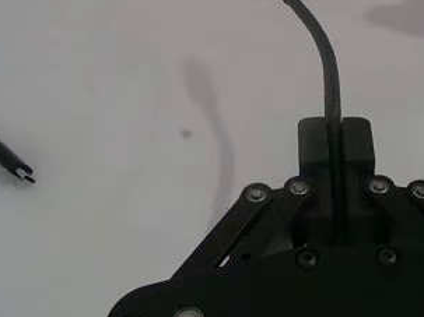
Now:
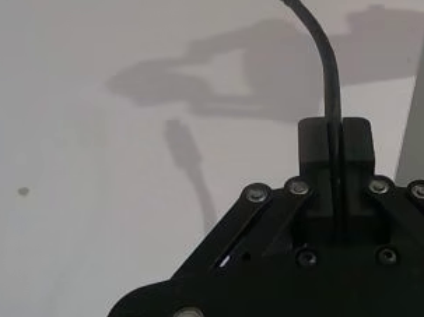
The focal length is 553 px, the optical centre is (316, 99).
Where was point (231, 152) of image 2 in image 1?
[403, 128]
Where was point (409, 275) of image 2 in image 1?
on the gripper
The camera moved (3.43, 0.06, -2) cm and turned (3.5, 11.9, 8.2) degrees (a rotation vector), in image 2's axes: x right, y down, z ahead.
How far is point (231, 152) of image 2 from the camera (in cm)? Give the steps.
In image 1: (403, 128)
Lens distortion: small
With the camera's turn undone = (403, 128) rotated by (-3.5, -11.9, -8.2) degrees = (294, 157)
Shift in x = 294 − 231 = 63 px
Pixels from centre = 294 − 316 = -22 px
Depth = (focal length × move right − pixels from centre × move ahead) / shift = (553 × 3.43 − (-22) × (-2)) / 63 = (1896.79 − 44) / 63 = 1852.79 / 63 = 29.4 cm
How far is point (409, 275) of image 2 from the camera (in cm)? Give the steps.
In image 1: it moves with the camera, so can't triangulate
Depth by eye ≈ 11.3 cm
